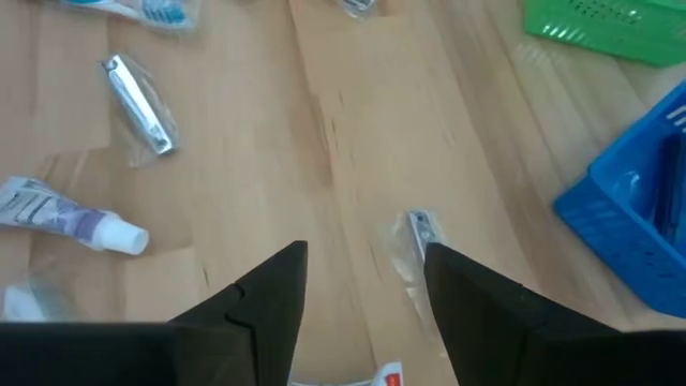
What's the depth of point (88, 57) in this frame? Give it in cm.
24.8 cm.
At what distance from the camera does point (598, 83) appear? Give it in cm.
27.6 cm.
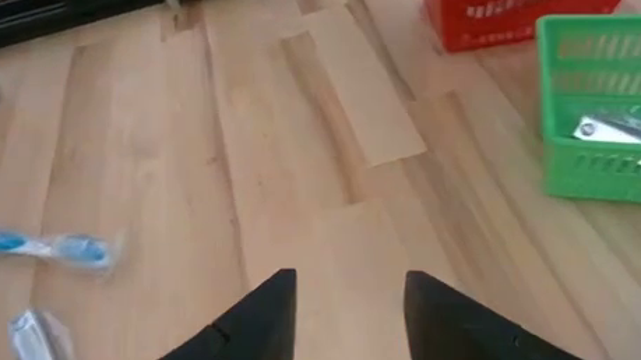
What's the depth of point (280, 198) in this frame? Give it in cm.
29.9 cm.
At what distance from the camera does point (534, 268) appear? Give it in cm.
24.2 cm.
